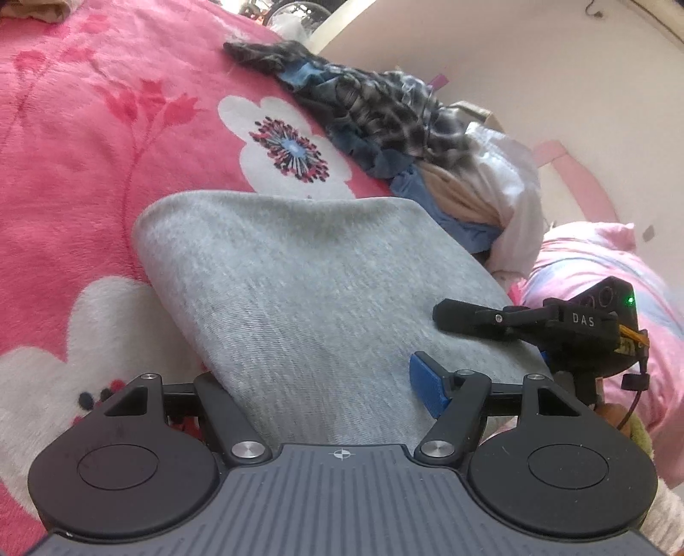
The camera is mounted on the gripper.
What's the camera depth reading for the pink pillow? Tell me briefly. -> That's 73.1 centimetres.
